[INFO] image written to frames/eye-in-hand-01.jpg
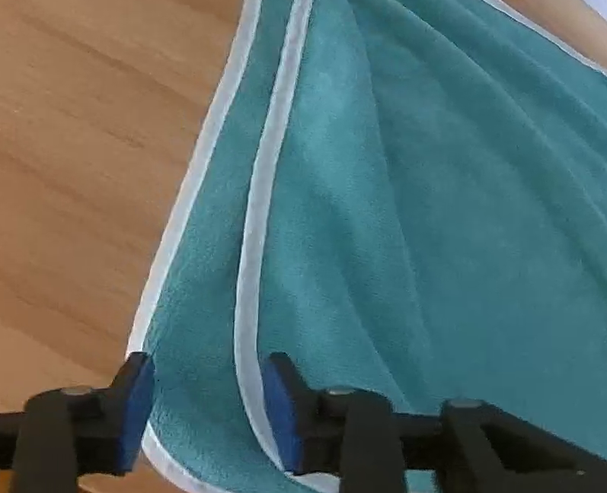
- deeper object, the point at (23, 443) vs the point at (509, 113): the point at (509, 113)
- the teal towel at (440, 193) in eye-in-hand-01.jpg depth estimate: 0.232 m
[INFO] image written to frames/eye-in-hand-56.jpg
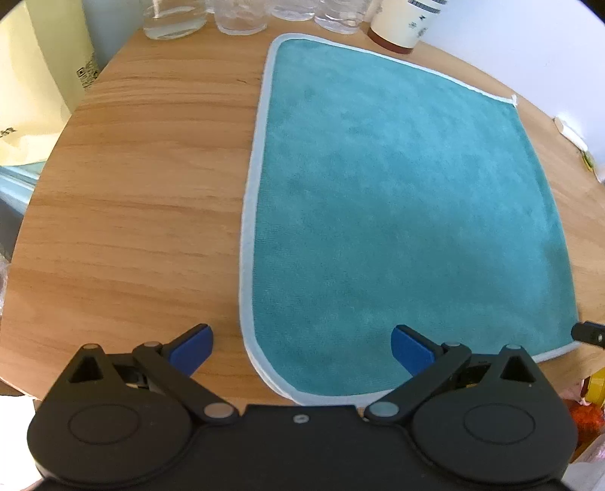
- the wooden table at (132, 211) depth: 0.142 m
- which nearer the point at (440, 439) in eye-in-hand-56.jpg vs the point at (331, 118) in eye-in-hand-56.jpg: the point at (440, 439) in eye-in-hand-56.jpg
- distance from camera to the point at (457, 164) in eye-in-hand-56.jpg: 0.196 m
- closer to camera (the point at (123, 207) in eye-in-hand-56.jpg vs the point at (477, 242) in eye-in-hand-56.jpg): the point at (123, 207) in eye-in-hand-56.jpg
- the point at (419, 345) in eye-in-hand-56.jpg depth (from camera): 0.101 m
